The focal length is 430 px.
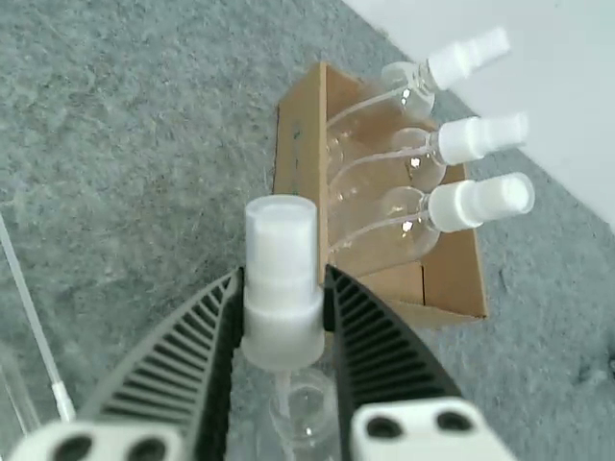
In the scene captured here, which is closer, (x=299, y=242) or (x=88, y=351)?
(x=299, y=242)

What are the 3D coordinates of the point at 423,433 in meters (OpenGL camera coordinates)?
(0.020, -0.033, -0.073)

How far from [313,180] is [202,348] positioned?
144mm

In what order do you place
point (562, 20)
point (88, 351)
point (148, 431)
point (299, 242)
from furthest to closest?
point (562, 20) → point (88, 351) → point (299, 242) → point (148, 431)

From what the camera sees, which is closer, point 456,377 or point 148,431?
point 148,431

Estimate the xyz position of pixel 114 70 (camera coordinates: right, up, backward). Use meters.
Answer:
(-0.101, 0.087, -0.230)

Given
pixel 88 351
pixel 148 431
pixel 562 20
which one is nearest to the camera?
pixel 148 431

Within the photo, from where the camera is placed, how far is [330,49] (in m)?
0.330

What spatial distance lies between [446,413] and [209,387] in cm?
4.6

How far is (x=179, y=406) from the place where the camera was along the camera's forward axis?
83 mm

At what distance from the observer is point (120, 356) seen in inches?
7.52

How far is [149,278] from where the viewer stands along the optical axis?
0.208 meters

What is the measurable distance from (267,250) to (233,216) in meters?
0.130

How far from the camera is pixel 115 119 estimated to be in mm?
222

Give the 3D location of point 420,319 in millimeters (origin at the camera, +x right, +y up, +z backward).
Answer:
(71, -52, -270)

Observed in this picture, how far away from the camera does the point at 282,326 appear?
0.399ft

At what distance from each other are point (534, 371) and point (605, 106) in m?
0.275

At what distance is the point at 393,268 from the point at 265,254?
7.59 inches

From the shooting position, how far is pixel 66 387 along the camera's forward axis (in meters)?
0.178

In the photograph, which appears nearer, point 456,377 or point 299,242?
point 299,242

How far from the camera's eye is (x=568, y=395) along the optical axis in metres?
0.366

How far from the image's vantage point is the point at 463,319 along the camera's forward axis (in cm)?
25.8

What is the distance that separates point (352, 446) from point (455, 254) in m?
0.243
